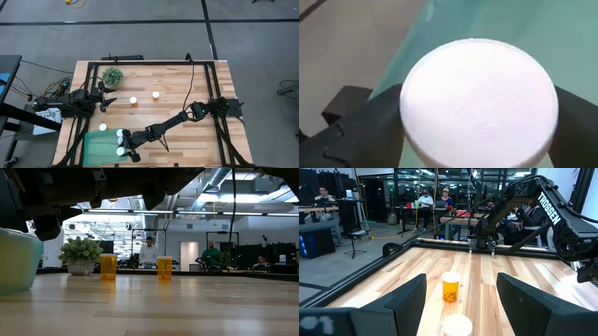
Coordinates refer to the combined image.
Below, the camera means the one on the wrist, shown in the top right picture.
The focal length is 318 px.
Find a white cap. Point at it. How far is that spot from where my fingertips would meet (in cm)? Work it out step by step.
Where the fingertips would meet: at (473, 95), depth: about 10.9 cm
White cap: at (478, 103), depth: about 8.6 cm
Forward = object depth - fingertip depth = 8.6 - 10.9 = -2.3 cm
Right of the fingertips: about -0.1 cm
Down from the fingertips: about -0.2 cm
Distance = sqrt(forward^2 + right^2 + down^2) = sqrt((-2.3)^2 + (-0.1)^2 + (-0.2)^2) = 2.3 cm
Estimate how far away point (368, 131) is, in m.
0.070
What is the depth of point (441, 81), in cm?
9.1
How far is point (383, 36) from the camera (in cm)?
154.7
